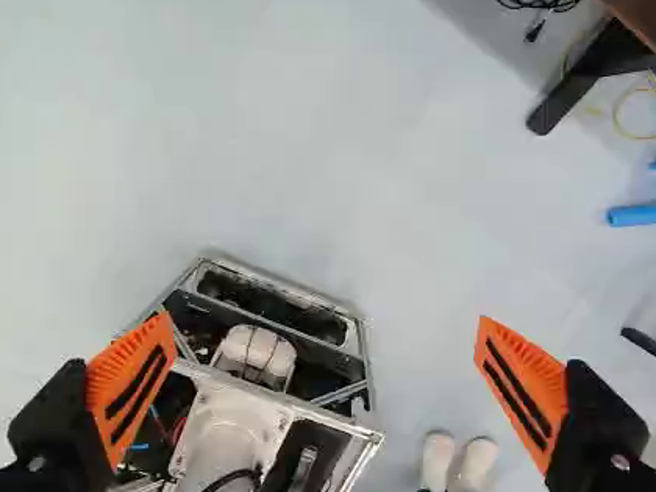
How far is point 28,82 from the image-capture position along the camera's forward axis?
42.29 inches

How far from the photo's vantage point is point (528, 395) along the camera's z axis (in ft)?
0.44

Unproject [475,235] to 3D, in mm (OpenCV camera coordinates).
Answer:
(475, -34, 1206)

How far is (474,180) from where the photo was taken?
1155 millimetres

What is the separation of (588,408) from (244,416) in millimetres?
695

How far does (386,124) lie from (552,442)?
3.534ft

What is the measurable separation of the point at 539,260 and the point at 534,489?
3.271 feet

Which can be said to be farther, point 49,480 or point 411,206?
point 411,206

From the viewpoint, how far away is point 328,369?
94.3cm

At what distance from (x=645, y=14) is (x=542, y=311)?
103.6 cm

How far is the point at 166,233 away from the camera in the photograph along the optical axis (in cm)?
121.6

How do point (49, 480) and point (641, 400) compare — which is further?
point (641, 400)

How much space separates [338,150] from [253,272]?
1.579 ft

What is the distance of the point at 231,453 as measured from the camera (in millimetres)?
656

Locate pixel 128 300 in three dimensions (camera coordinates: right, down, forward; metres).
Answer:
(-0.693, 0.191, 1.294)

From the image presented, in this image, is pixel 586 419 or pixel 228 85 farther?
pixel 228 85

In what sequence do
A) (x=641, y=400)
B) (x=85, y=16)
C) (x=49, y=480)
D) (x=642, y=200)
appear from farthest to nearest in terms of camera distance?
(x=641, y=400) > (x=642, y=200) > (x=85, y=16) > (x=49, y=480)

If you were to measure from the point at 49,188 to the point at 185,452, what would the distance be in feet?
3.13

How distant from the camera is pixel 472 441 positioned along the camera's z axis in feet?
4.72

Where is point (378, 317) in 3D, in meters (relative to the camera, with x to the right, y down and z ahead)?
(0.176, 0.251, 1.297)

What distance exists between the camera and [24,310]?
1.31m

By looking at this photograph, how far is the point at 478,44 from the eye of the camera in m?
1.04

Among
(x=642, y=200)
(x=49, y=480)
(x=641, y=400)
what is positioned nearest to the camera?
(x=49, y=480)
